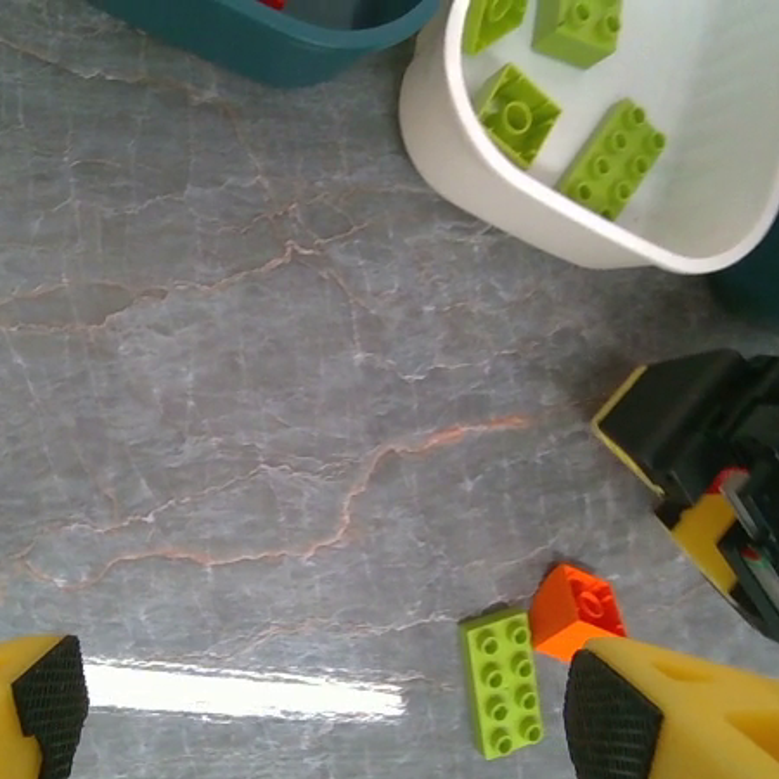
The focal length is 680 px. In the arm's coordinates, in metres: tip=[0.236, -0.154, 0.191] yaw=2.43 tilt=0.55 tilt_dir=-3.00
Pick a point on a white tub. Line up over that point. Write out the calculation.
White tub: pixel (724, 73)
Going straight down, the gripper lands at: (155, 490)
Gap right in the picture ≈ 0.272 m
Gap up in the picture ≈ 0.187 m
Picture right, in the arm's axes = (cos(yaw), sin(yaw)) = (cos(2.43), sin(2.43)) = (-0.757, 0.653)
Picture up, in the arm's axes = (-sin(yaw), cos(yaw)) = (-0.653, -0.757)
Move = gap right × picture right + gap up × picture up = 0.272 × (-0.757, 0.653) + 0.187 × (-0.653, -0.757) = (-0.328, 0.036) m
New position = tip + move = (0.236, -0.154) + (-0.328, 0.036) = (-0.092, -0.118) m
Length of the move = √((-0.328)² + 0.036²) = 0.330 m
Lined up before the move (within 0.02 m)? 0.330 ≥ 0.02, so no
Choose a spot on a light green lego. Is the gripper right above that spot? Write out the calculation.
Light green lego: pixel (495, 644)
Going straight down, the gripper lands at: (155, 490)
Gap right in the picture ≈ 0.146 m
Gap up in the picture ≈ -0.079 m
Picture right, in the arm's axes = (cos(yaw), sin(yaw)) = (cos(2.43), sin(2.43)) = (-0.757, 0.653)
Picture up, in the arm's axes = (-sin(yaw), cos(yaw)) = (-0.653, -0.757)
Move = gap right × picture right + gap up × picture up = 0.146 × (-0.757, 0.653) + (-0.079) × (-0.653, -0.757) = (-0.059, 0.155) m
New position = tip + move = (0.236, -0.154) + (-0.059, 0.155) = (0.177, 0.001) m
Length of the move = √((-0.059)² + 0.155²) = 0.166 m
Lined up (within 0.02 m)? 0.166 ≥ 0.02, so no
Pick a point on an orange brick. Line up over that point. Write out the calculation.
Orange brick: pixel (573, 610)
Going straight down, the gripper lands at: (155, 490)
Gap right in the picture ≈ 0.176 m
Gap up in the picture ≈ -0.062 m
Picture right, in the arm's axes = (cos(yaw), sin(yaw)) = (cos(2.43), sin(2.43)) = (-0.757, 0.653)
Picture up, in the arm's axes = (-sin(yaw), cos(yaw)) = (-0.653, -0.757)
Move = gap right × picture right + gap up × picture up = 0.176 × (-0.757, 0.653) + (-0.062) × (-0.653, -0.757) = (-0.093, 0.162) m
New position = tip + move = (0.236, -0.154) + (-0.093, 0.162) = (0.143, 0.008) m
Length of the move = √((-0.093)² + 0.162²) = 0.187 m
Lined up before the move (within 0.02 m)? 0.187 ≥ 0.02, so no
